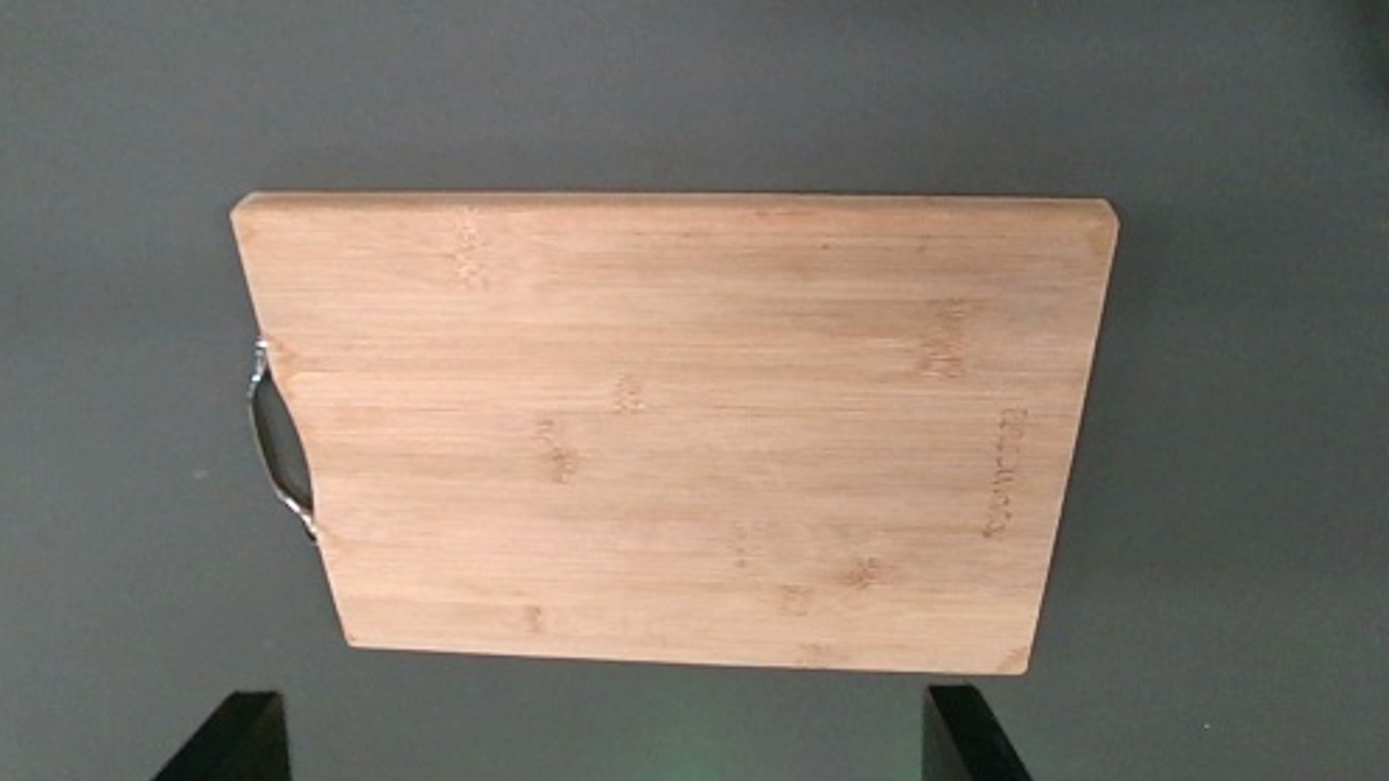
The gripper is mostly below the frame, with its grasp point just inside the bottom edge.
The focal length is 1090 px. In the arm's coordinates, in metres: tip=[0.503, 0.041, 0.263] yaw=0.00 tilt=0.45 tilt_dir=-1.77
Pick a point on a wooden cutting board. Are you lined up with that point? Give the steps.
Wooden cutting board: at (760, 432)
Spot straight below the gripper: (714, 147)
Offset right in the picture ~ 0.019 m
Offset up in the picture ~ -0.118 m
Picture right, in the arm's axes = (cos(yaw), sin(yaw)) = (cos(0.00), sin(0.00)) = (1.000, 0.000)
Picture up, in the arm's axes = (-sin(yaw), cos(yaw)) = (0.000, 1.000)
Move = offset right * picture right + offset up * picture up = 0.019 * (1.000, 0.000) + (-0.118) * (0.000, 1.000) = (0.019, -0.118) m
Target = tip + move = (0.503, 0.041) + (0.019, -0.118) = (0.522, -0.077) m
Distance to move = sqrt(0.019**2 + (-0.118)**2) = 0.120 m
Lined up (within 0.02 m)? 0.120 >= 0.02, so no
